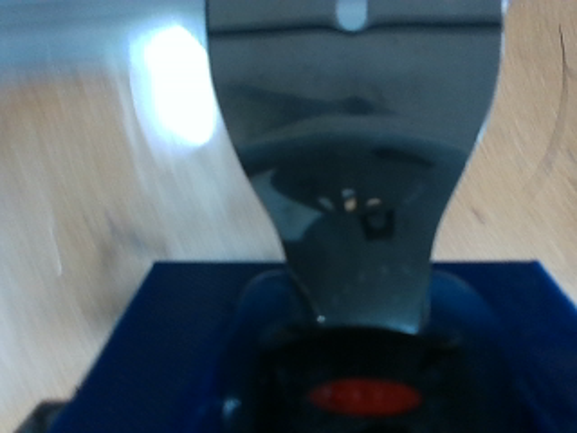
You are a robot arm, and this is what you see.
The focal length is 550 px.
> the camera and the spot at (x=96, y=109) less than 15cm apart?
no
